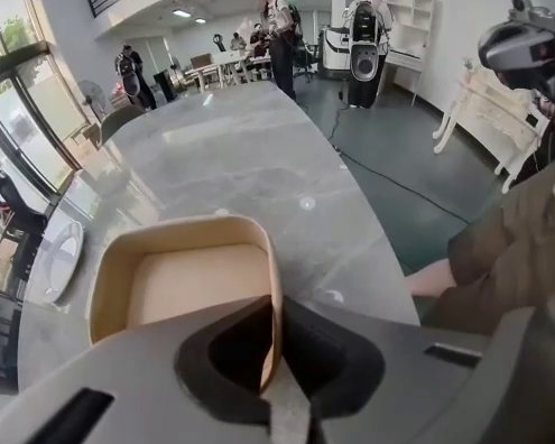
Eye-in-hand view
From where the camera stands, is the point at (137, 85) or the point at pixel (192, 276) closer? point at pixel (192, 276)
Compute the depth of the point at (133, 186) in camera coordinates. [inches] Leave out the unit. 10.0
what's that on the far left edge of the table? a white plate
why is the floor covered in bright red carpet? It isn't, the floor is a smooth grey-green surface.
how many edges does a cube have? 12 edges
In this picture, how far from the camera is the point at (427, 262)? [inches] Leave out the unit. 32.7
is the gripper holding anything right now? Yes, its jaws are on the side wall of a tan, open-topped box.
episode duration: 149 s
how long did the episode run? The episode ran for 149 s.
